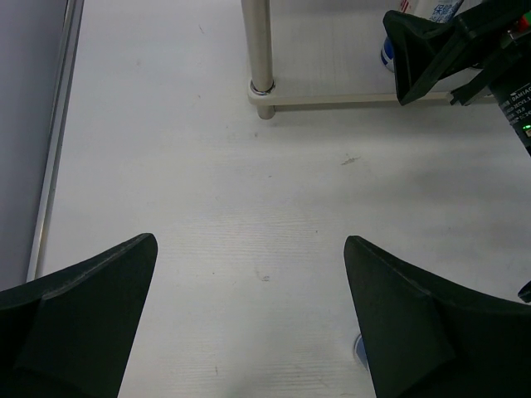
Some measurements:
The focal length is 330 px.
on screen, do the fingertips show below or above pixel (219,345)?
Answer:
The fingertips appear above pixel (219,345) in the picture.
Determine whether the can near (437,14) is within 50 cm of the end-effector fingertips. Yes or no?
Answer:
yes
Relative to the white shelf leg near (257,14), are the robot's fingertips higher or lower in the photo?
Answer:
In the photo, the robot's fingertips appear lower than the white shelf leg near (257,14).
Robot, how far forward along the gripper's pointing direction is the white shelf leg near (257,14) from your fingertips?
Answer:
Counting only the direction the gripper points, the white shelf leg near (257,14) is ahead of the jaw tips by 21.2 cm.
